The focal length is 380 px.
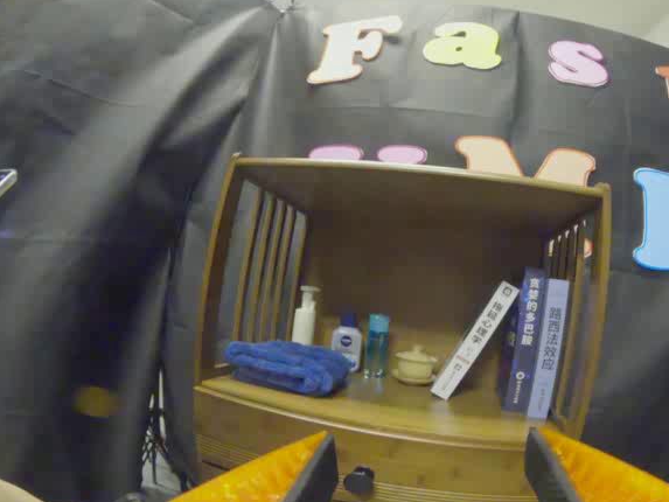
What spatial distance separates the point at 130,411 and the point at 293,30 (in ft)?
4.65

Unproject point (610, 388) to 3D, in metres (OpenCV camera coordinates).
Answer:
(0.591, 0.343, 0.624)

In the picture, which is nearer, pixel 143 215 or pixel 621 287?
pixel 621 287

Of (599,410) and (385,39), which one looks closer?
(599,410)

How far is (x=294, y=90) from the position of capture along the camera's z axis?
3.492ft

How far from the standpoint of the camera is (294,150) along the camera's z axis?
1008mm

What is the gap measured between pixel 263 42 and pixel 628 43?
119.1 centimetres

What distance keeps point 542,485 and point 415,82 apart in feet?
3.48

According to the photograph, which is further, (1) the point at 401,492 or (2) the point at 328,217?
(2) the point at 328,217

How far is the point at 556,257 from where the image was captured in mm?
599

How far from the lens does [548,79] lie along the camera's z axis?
2.675 ft

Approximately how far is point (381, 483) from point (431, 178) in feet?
1.55

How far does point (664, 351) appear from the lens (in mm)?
590

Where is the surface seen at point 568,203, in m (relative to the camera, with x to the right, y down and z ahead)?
(0.318, -0.085, 0.457)

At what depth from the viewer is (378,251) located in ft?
2.71

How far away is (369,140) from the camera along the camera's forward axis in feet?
3.07

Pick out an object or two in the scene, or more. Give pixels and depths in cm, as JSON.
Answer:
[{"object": "countertop", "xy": [403, 402], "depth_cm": 54.4}, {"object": "wooden cabinet", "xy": [426, 486], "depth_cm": 38.3}]

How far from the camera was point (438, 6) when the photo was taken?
1004mm
